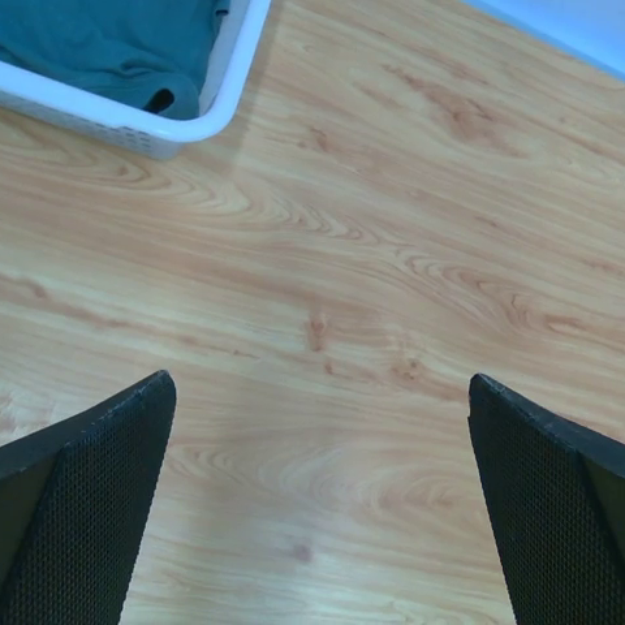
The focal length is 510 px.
<question>how much do we shift the wrist sideways to center the fingers on the cloth at [139, 52]</question>
<answer>133 millimetres to the left</answer>
<question>How far must the end effector move forward until its tips are level with the cloth at [139, 52]?</question>
<answer>298 millimetres</answer>
